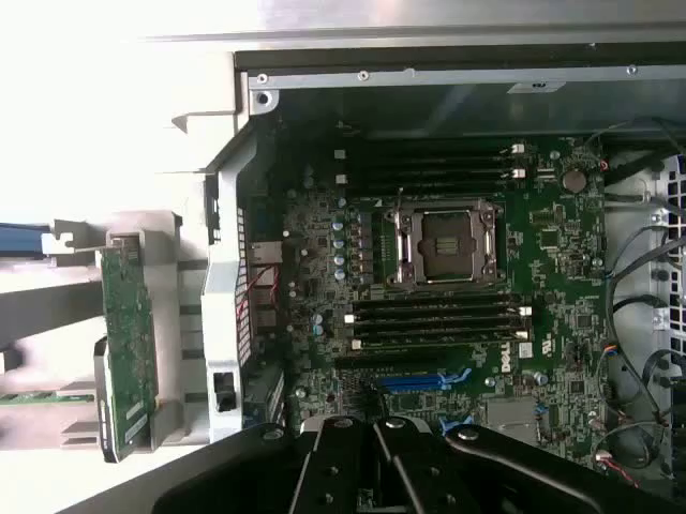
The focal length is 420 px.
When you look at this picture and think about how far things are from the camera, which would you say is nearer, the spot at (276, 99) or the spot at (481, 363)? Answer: the spot at (276, 99)
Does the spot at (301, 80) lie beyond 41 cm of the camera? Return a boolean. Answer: false
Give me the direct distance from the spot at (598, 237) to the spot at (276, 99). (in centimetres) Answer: around 30.6 cm
